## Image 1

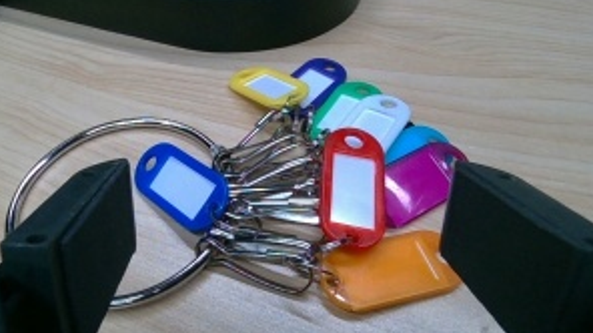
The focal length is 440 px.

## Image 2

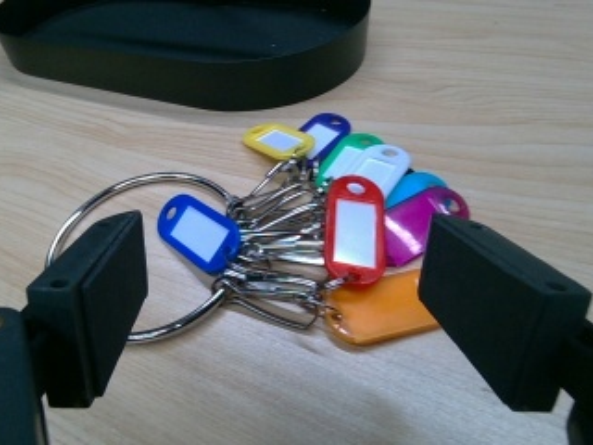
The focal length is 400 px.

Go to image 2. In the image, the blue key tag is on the left.
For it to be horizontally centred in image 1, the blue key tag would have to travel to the right.
